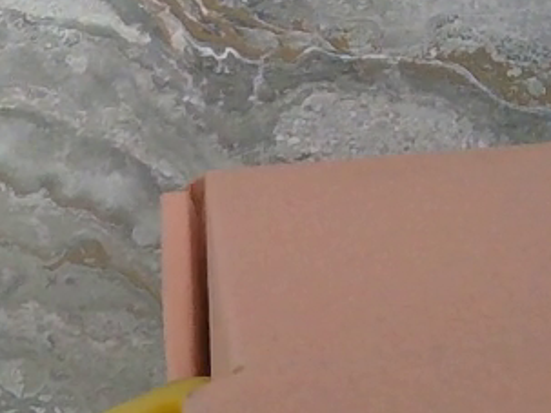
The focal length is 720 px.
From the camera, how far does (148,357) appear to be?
0.168m

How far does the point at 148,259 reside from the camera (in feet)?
0.584

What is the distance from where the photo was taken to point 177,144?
189mm

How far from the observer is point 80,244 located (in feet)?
0.580

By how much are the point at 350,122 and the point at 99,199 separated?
7.0 centimetres

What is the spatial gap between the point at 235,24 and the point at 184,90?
0.026 metres

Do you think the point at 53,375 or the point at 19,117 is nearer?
the point at 53,375

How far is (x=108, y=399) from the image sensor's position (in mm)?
164

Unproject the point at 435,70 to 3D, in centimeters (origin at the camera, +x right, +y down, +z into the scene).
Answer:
(4.4, -3.8, 20.3)

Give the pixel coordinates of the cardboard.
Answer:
[488, 355]

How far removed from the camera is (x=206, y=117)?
0.631 ft

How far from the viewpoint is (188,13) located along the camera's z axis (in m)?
0.205

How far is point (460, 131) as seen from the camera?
0.644 feet

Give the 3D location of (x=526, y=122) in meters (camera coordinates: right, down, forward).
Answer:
(0.067, -0.023, 0.198)

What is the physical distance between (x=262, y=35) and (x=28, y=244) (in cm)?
8.8

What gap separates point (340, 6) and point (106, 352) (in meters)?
0.118
